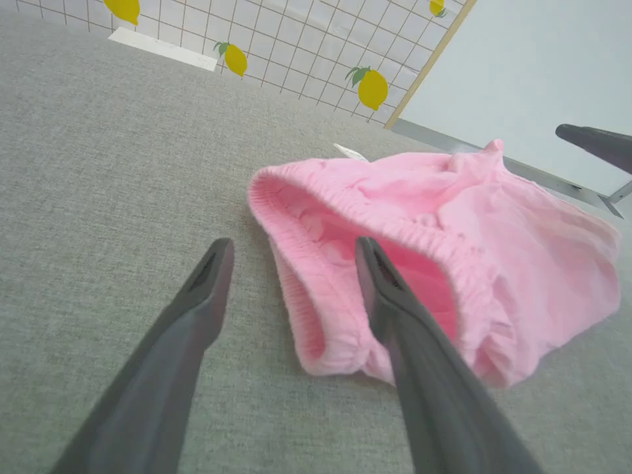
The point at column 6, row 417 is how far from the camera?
88 mm.
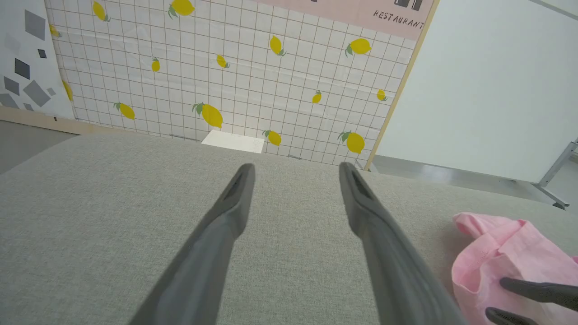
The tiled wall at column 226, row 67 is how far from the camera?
782 mm.
